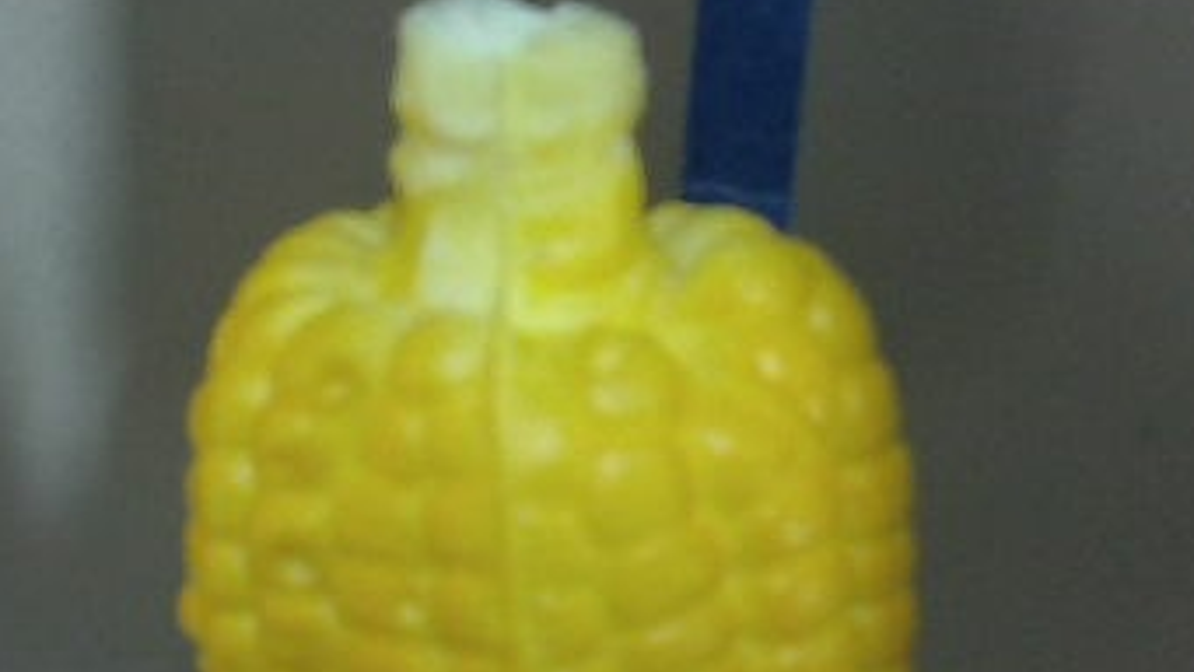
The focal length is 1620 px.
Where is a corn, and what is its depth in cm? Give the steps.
Pixel: (551, 593)
Endpoints: (190, 488), (908, 488)
Apparent size = 908 − 190 = 718 px
Actual size ≈ 5.0 cm
Distance from the camera = focal length × actual size ÷ apparent size = 1620 × 5.0 ÷ 718 = 11.3 cm
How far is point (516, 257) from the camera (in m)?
0.107
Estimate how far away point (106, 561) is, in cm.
15.2
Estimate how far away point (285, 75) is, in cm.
14.6
